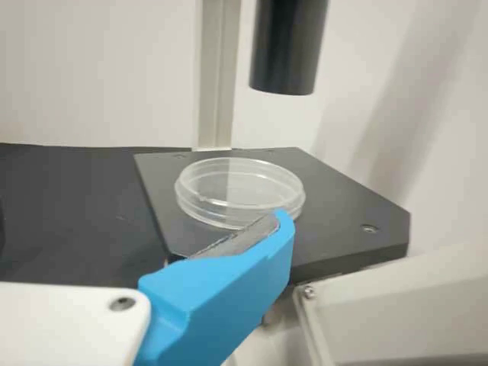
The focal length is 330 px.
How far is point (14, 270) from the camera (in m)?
0.429
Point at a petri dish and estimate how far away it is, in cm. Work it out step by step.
Position in the image: (224, 192)
Opposite edges: (175, 193), (304, 193)
Size in the image = 304 - 175 = 129 px
Real size ≈ 8.6 cm
Depth = focal length × real size / size in the image = 330 × 8.6 / 129 = 22.0 cm
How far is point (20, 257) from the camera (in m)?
0.453
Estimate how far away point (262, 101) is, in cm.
72.6
